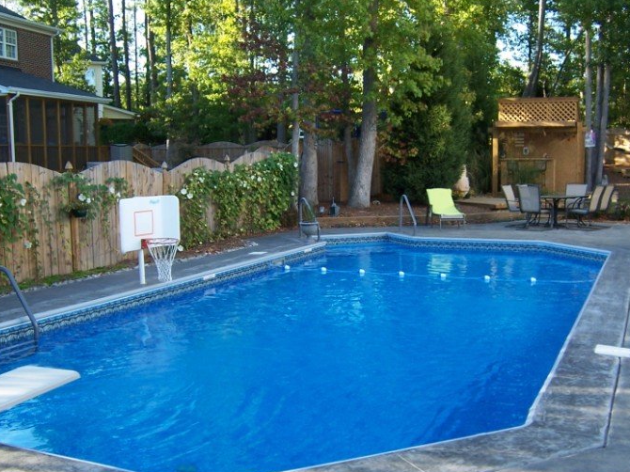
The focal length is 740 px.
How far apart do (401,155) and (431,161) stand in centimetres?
79

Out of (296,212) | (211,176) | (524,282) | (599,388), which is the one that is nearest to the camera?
(599,388)

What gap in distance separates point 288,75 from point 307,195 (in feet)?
9.24

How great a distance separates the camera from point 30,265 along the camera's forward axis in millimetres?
9745

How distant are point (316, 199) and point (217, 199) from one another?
4.75m

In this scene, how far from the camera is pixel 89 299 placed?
876cm

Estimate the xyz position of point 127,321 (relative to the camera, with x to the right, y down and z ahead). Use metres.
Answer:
(-2.26, 1.02, 8.90)

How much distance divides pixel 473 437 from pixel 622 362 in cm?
208

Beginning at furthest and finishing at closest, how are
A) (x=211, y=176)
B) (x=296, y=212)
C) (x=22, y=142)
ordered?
(x=22, y=142), (x=296, y=212), (x=211, y=176)

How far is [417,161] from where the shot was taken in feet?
63.5

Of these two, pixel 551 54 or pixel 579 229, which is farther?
pixel 551 54

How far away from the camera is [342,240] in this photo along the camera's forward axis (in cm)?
1507

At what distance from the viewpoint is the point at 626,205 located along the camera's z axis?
16.7m

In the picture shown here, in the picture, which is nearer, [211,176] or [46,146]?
[211,176]

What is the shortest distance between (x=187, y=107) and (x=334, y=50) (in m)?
10.8

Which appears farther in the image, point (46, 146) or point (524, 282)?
point (46, 146)

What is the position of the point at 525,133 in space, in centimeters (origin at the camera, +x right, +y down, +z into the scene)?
(633, -310, 2252)

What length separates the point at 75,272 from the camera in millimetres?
10490

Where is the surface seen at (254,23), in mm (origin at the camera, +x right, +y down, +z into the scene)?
(-1362, -4777, 16712)

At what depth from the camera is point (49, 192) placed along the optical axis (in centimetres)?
1000

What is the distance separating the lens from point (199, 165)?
43.5 feet

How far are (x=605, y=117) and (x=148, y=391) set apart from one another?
16.7m

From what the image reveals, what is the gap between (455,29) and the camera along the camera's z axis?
18.7 m
